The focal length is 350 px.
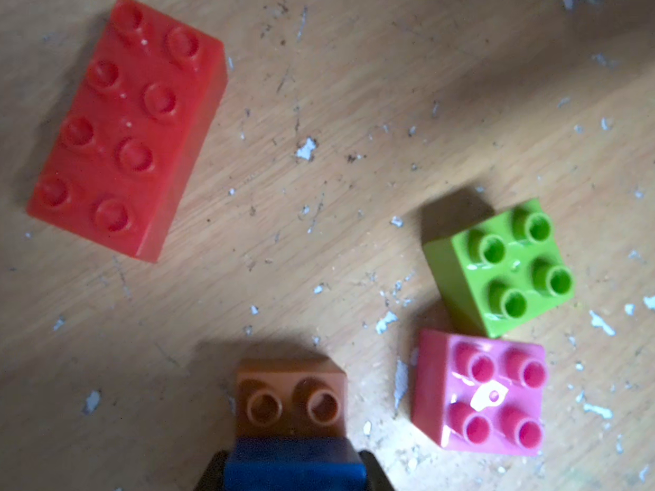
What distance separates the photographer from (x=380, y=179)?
12.6 cm

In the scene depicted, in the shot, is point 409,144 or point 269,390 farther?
point 409,144

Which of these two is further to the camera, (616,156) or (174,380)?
(616,156)

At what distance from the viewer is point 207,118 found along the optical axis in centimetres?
10.7

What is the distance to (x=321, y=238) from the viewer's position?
4.72 inches

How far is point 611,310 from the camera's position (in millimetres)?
144

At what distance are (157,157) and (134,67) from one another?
0.083 ft

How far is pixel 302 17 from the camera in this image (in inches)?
4.91

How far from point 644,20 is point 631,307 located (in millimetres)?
104

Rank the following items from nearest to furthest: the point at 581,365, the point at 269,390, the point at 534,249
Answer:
the point at 269,390, the point at 534,249, the point at 581,365

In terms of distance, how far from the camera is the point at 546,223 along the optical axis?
114 millimetres

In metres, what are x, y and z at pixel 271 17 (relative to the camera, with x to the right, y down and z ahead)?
(-0.020, -0.071, 0.122)

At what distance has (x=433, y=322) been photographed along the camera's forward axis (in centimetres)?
12.7

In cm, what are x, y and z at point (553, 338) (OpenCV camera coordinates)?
(8.0, 3.2, 13.7)

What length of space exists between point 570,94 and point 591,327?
8.1 cm

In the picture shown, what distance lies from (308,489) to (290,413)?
21 millimetres

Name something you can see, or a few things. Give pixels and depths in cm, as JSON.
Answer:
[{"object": "orange brick", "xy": [292, 402], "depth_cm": 9.1}, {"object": "pink brick", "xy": [481, 393], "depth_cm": 10.8}, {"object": "red brick", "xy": [127, 127], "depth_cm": 9.0}]

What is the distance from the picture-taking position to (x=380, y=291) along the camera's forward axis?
0.123 meters
